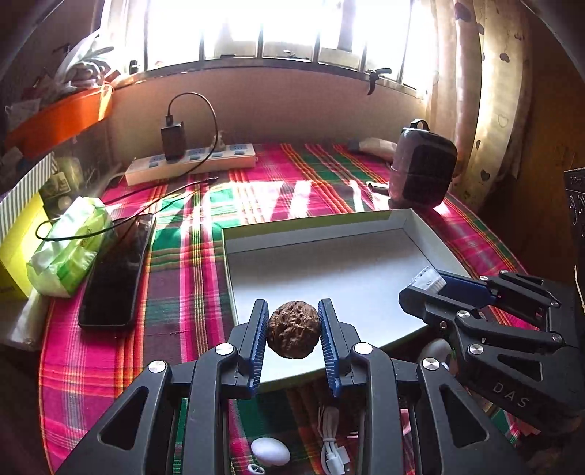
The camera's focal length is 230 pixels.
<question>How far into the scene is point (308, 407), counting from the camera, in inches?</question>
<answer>5.3 in</answer>
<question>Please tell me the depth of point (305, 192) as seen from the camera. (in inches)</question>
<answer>13.3 in</answer>
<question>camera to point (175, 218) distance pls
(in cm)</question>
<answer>27.0 cm</answer>
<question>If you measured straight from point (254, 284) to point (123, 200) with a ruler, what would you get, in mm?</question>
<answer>289 mm</answer>
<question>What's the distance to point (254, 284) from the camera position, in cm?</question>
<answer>20.7 cm</answer>
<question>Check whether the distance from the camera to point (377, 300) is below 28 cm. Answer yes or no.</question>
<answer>yes</answer>
